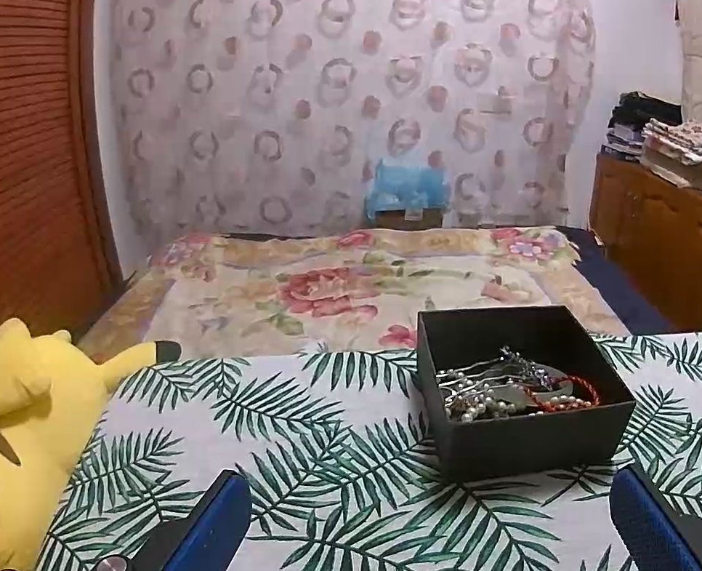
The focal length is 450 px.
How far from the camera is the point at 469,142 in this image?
2007mm

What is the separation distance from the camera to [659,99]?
67.93 inches

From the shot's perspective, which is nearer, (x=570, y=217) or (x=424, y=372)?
(x=424, y=372)

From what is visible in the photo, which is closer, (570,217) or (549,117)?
(549,117)

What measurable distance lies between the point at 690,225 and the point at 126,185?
254.9 cm

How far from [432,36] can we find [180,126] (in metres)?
1.228

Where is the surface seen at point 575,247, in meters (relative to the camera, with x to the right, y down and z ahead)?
(0.729, -0.142, 1.342)

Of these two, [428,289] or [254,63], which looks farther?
[254,63]

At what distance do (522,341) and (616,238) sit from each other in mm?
1908

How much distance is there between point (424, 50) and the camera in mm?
1844

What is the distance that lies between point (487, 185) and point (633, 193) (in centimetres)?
70.4

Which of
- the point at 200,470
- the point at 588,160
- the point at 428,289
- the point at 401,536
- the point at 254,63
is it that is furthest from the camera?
the point at 588,160

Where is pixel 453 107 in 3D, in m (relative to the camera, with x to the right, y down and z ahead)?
(0.444, -0.848, 1.950)

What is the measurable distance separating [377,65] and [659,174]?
1.328 meters

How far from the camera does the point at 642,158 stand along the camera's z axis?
1653 mm

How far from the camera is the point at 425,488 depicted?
262mm

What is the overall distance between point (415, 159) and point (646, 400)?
6.181 ft

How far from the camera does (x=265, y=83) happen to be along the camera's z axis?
74.54 inches

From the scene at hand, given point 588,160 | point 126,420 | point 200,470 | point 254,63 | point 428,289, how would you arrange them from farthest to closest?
1. point 588,160
2. point 254,63
3. point 428,289
4. point 126,420
5. point 200,470

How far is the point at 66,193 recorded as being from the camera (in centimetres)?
101.8

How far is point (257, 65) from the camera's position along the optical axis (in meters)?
1.855

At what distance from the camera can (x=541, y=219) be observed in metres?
2.096

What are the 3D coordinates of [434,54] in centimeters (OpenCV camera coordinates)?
(33.3, -107.4, 184.8)
